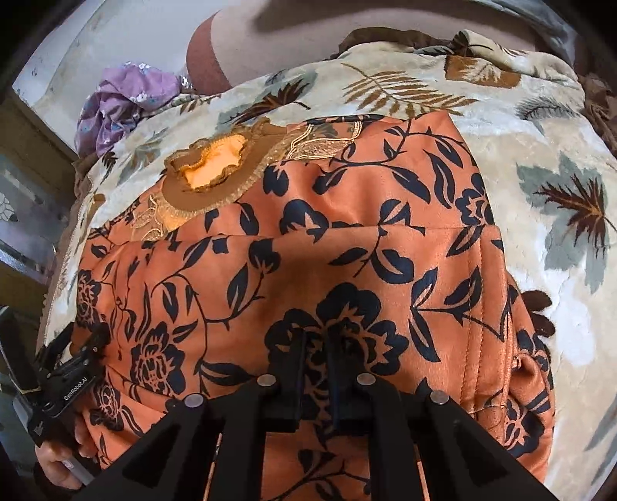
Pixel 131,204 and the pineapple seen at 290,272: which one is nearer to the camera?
Pineapple not found.
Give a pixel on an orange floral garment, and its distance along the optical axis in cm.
309,270, 12 cm
